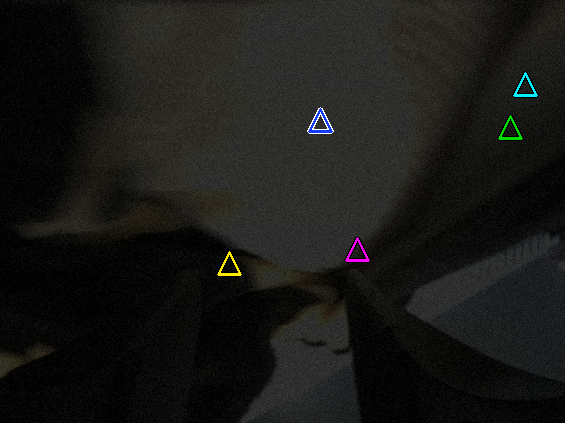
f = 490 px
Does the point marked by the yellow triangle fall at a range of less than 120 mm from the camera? no
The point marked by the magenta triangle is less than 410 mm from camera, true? yes
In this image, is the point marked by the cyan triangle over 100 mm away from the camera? yes
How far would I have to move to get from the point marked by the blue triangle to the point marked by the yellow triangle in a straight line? 88 mm
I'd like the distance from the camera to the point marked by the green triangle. 195 mm
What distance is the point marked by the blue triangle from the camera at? 172 mm
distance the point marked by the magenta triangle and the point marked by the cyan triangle 100 mm
